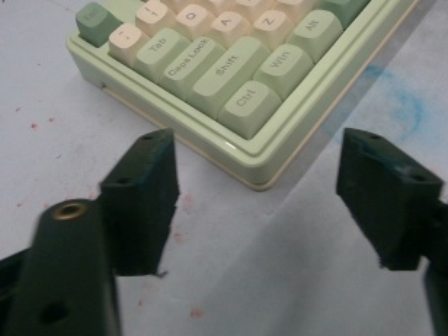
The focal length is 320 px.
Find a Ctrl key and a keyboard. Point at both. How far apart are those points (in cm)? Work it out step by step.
Ctrl key: pixel (250, 106), depth ≈ 12.5 cm
Keyboard: pixel (236, 69), depth ≈ 13.5 cm
Gap in the image plane ≈ 1.9 cm
Depth gap = 13.5 - 12.5 = 1.0 cm
Distance = √(gap in the image plane² + depth gap²) = √(1.9² + 1.0²) = 2.1 cm
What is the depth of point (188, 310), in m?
0.12
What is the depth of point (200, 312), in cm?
12.2
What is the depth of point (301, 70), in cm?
13.4
